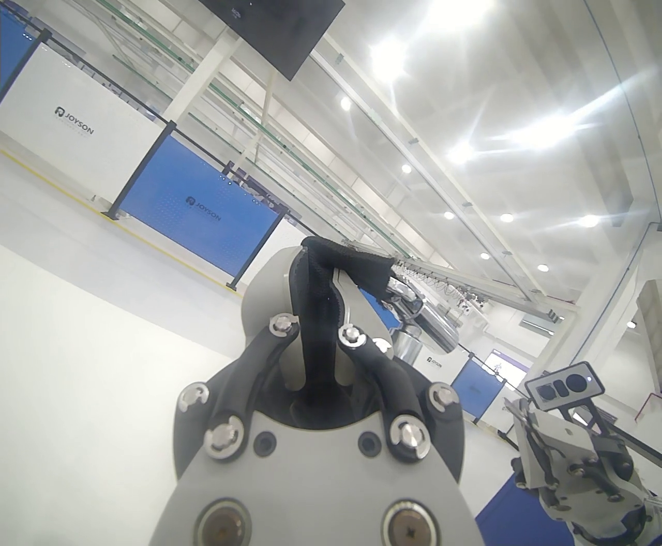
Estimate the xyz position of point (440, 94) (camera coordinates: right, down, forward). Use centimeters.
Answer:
(172.7, -258.3, 344.1)

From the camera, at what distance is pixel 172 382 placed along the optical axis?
369mm

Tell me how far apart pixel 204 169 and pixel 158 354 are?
2811mm

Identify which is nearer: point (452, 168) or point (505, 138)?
point (505, 138)

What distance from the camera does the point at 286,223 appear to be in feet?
10.051

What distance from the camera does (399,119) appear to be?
3.722 metres

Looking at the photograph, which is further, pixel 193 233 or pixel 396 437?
pixel 193 233

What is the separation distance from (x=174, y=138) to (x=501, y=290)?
20.720ft

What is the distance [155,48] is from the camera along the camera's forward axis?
3.671 m

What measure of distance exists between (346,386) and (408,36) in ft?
14.373

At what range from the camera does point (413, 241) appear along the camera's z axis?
6.313 m

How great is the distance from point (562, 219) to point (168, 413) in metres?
5.655

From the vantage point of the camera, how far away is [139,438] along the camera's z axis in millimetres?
265

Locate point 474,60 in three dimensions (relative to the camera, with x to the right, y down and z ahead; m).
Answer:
(1.935, -2.690, 2.911)

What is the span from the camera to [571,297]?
15.840 ft

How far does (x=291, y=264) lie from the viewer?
0.121m

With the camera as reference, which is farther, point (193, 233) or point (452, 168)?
point (452, 168)
